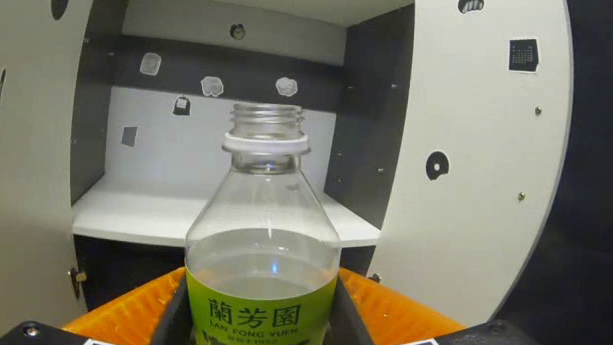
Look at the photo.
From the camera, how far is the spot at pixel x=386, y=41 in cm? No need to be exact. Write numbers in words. Fifty-three centimetres
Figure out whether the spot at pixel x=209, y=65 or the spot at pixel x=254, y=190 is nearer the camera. The spot at pixel x=254, y=190
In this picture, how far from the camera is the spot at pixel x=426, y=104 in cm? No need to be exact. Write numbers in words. Forty-two centimetres
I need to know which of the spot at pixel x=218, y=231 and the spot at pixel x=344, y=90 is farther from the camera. The spot at pixel x=344, y=90
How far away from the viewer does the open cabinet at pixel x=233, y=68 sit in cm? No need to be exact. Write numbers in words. Sixty-two centimetres
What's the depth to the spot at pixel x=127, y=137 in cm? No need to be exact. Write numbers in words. Fifty-seven centimetres
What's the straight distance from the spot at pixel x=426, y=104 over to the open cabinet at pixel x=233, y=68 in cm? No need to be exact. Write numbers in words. Forty centimetres
